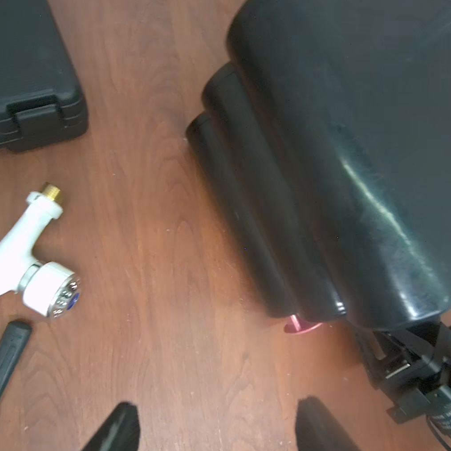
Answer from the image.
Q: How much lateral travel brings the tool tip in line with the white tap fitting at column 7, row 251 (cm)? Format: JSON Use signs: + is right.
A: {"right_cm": -16.8}
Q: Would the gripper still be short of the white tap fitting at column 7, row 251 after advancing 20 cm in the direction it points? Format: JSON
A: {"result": false}
